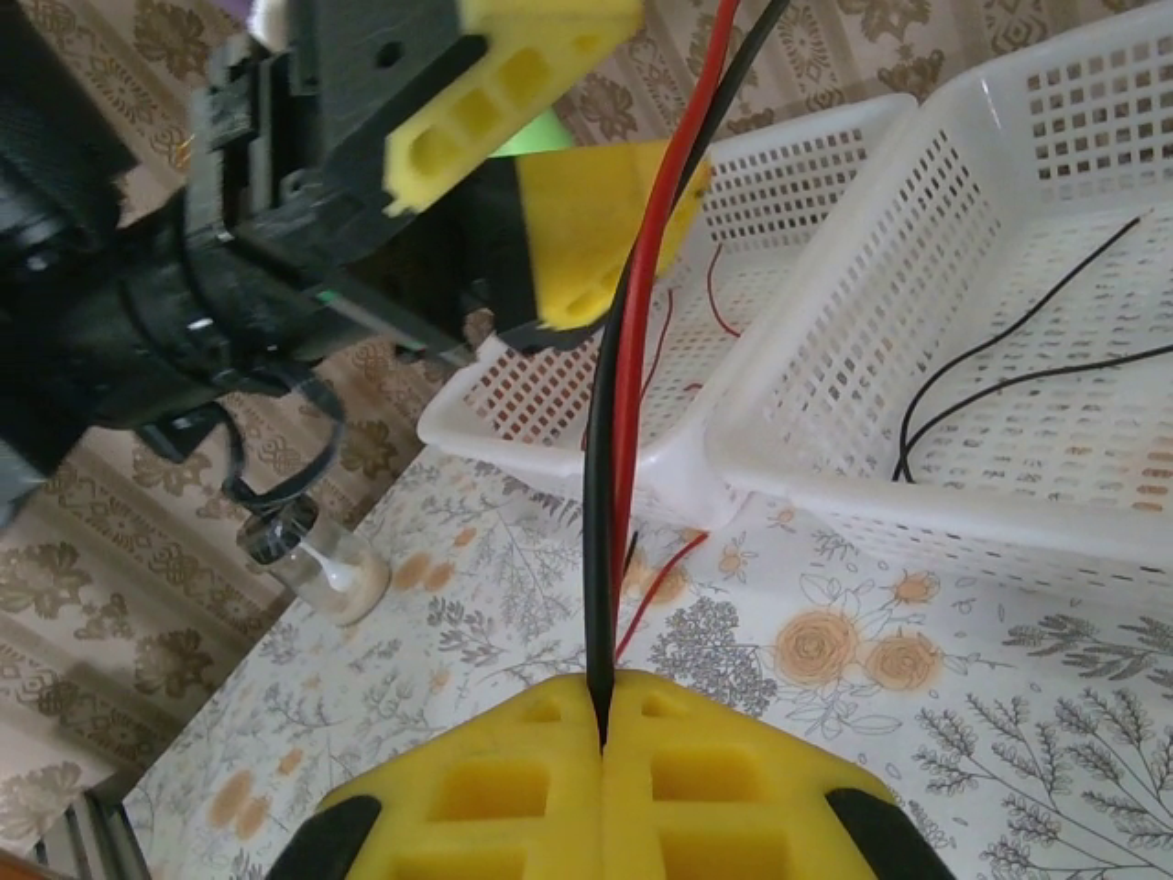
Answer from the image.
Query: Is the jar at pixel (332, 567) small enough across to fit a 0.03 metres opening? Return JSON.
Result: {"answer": false}
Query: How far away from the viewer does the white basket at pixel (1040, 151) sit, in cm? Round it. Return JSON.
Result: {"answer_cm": 44}
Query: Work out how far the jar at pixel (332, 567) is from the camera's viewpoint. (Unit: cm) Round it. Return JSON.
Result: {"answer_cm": 57}
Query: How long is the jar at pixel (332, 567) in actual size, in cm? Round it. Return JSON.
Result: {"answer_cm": 12}
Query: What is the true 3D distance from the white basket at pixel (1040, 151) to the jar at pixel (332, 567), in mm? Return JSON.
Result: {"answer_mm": 578}
